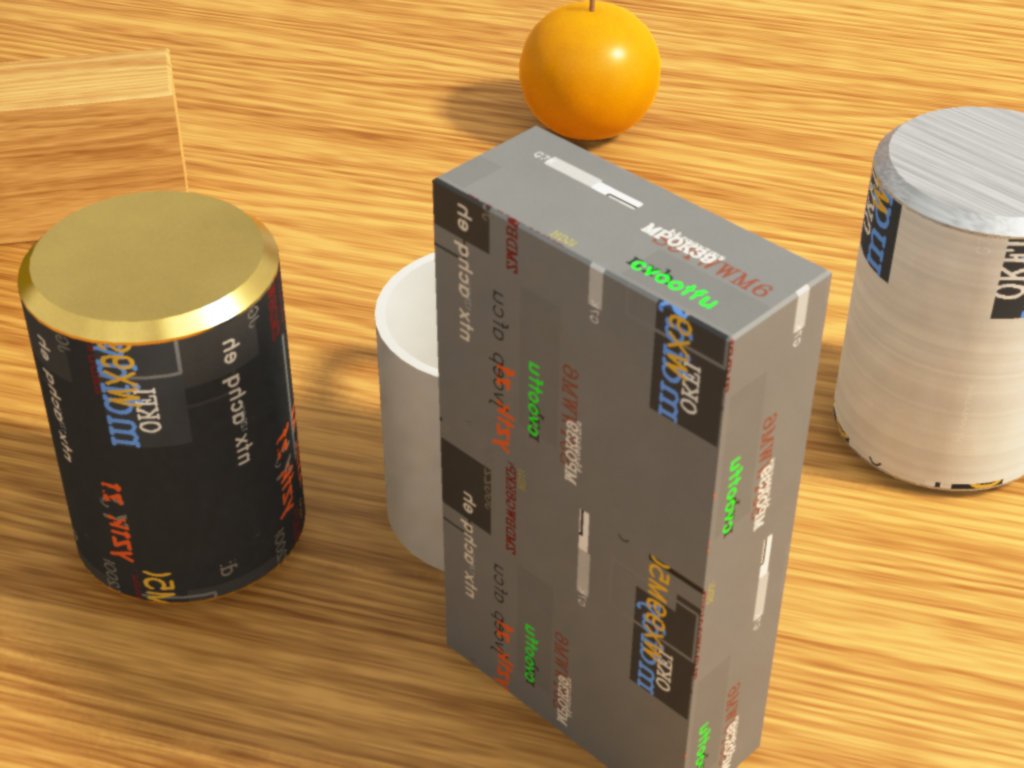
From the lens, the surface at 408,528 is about fifty-three centimetres away.
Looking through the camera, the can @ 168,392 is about forty-six centimetres away.
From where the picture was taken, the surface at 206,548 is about fifty centimetres away.
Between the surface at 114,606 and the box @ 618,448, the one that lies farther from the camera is the surface at 114,606.
